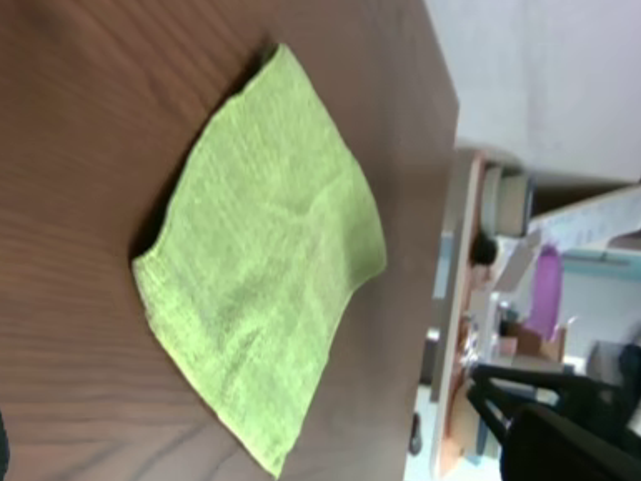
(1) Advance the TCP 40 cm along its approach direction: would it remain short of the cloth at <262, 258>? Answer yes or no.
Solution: No.
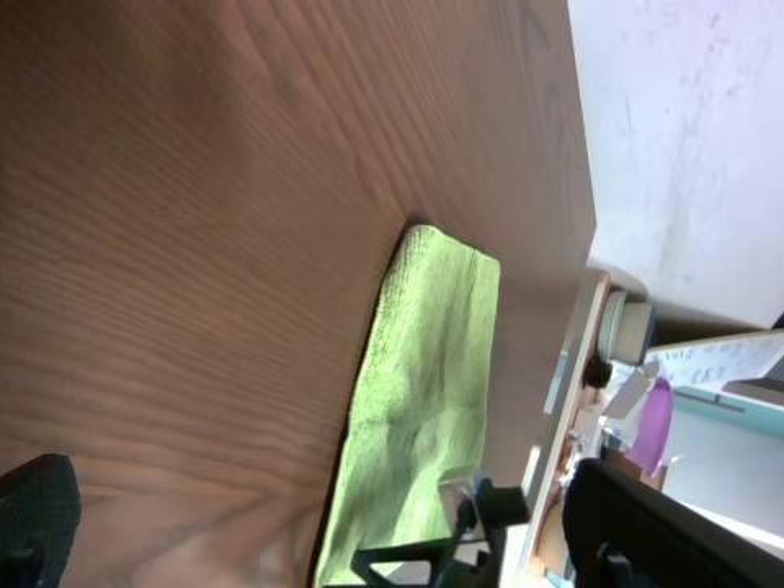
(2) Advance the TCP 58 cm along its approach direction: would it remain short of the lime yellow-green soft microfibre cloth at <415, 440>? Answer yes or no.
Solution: No.
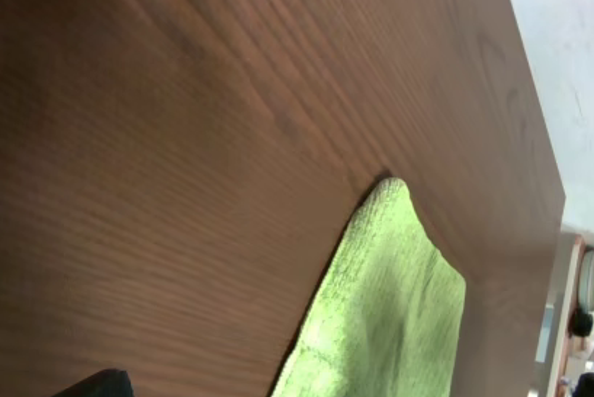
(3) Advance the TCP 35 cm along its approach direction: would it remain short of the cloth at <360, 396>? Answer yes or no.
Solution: No.
